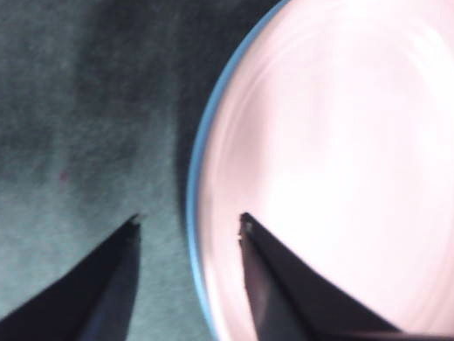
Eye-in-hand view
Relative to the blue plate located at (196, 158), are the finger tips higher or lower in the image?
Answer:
The finger tips are lower in the image.
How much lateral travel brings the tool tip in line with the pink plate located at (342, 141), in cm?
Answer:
From here, 7.0 cm right.
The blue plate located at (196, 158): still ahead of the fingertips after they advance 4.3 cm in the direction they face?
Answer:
no
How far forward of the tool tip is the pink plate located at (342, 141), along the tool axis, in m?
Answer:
0.069 m along the approach axis.
